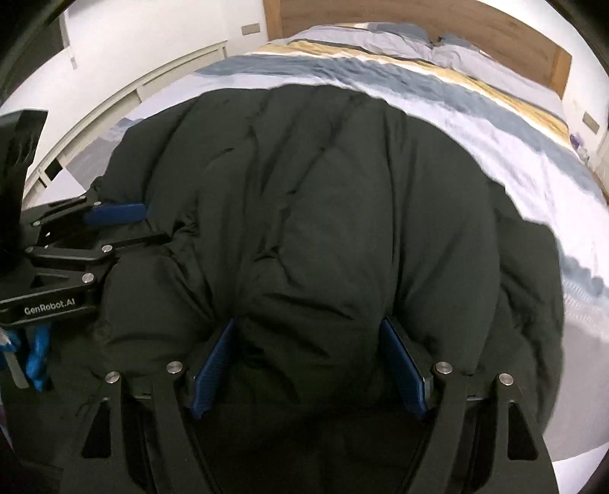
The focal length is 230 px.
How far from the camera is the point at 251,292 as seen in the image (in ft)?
0.32

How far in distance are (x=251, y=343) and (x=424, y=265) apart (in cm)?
8.4

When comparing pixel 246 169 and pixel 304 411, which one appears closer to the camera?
pixel 304 411

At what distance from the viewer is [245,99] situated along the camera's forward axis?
13.9 cm

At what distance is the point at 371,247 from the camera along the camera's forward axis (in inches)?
3.78

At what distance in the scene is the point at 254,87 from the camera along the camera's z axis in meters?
0.47

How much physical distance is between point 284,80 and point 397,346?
0.65 m

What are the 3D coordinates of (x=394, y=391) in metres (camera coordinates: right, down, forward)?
(0.036, 0.056, 0.085)

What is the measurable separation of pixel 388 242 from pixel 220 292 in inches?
3.20

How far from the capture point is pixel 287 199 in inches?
4.20

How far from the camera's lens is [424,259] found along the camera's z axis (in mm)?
98

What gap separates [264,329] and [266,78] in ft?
2.28

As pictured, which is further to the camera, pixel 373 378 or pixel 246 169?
pixel 246 169

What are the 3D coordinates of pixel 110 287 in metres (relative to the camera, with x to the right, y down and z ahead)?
(-0.102, 0.014, 0.088)

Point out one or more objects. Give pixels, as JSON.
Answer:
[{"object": "white low cabinet", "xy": [152, 83]}]

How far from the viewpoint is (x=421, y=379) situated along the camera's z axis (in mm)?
65

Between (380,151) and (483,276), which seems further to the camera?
(380,151)

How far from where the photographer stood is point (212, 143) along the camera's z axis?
0.419 feet
